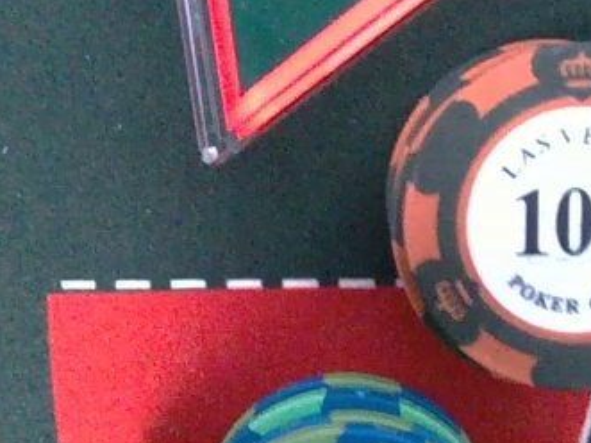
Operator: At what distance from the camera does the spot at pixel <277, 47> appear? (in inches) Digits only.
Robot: 3.5
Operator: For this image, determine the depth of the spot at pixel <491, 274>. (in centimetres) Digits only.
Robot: 7.8
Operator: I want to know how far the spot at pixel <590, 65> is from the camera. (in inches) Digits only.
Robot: 3.0
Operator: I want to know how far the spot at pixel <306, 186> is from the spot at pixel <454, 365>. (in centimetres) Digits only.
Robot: 3.2
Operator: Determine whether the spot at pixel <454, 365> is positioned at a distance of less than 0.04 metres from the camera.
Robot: no
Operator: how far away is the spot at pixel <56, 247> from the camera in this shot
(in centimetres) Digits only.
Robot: 9.7
